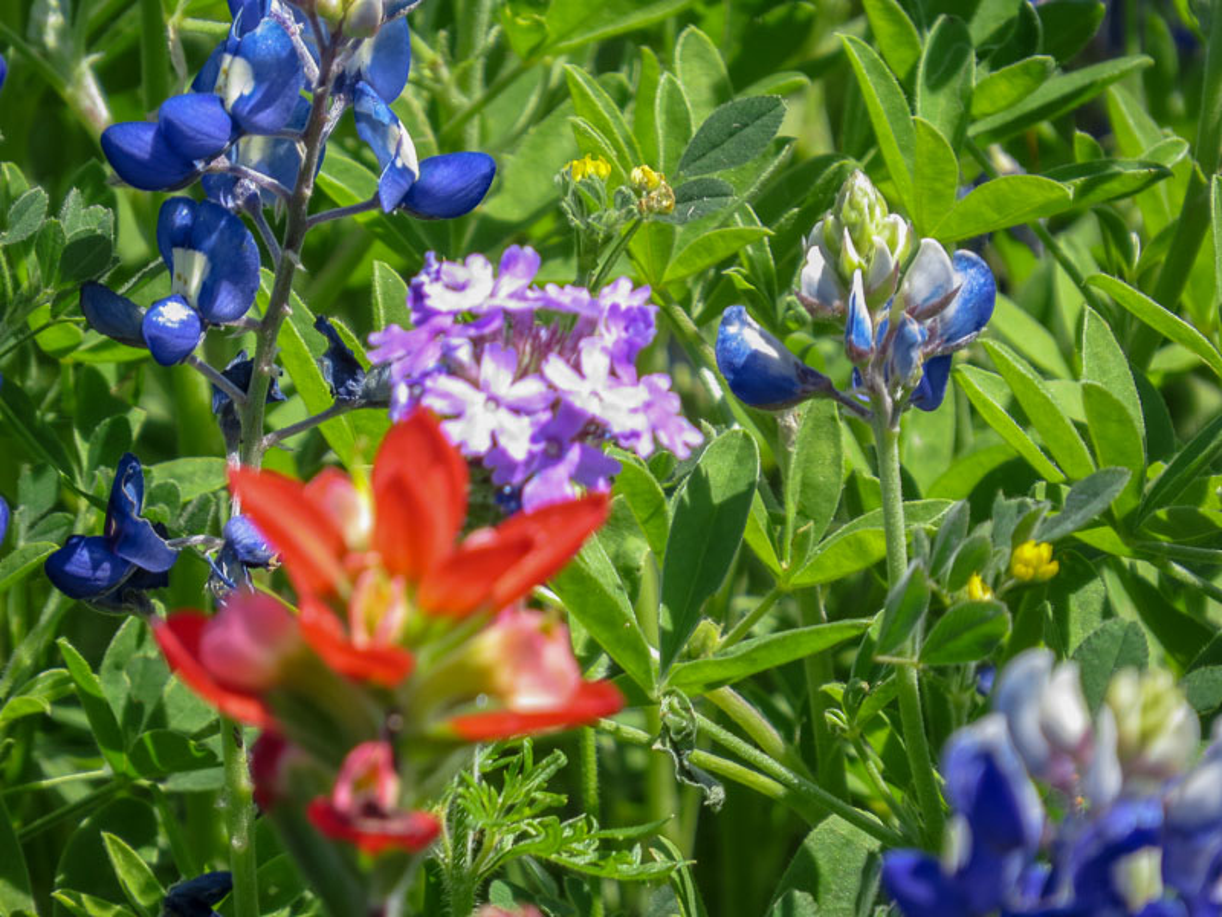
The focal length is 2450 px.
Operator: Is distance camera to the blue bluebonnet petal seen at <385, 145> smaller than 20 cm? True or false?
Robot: false
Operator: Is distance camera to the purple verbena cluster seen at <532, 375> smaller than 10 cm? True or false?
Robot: false
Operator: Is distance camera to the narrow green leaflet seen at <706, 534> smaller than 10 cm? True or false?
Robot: false
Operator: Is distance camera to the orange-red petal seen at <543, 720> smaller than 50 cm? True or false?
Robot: true
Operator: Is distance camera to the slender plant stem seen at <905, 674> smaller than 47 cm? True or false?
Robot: true
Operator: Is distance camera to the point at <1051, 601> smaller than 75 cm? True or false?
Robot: true
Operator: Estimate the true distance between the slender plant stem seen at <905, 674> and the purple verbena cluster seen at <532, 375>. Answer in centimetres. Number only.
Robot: 6.0
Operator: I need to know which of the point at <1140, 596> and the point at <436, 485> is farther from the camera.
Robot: point at <1140, 596>
